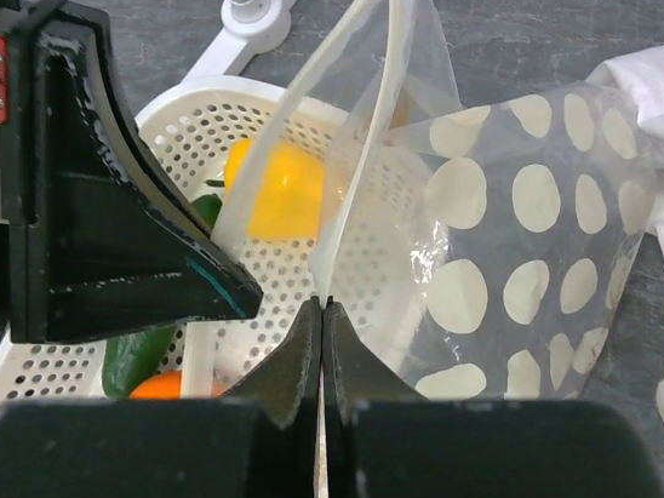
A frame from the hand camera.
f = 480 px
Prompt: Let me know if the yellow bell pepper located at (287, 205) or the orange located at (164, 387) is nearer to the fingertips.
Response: the yellow bell pepper

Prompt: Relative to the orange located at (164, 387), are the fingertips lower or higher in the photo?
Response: higher

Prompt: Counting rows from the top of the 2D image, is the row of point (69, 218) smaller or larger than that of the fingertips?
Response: smaller

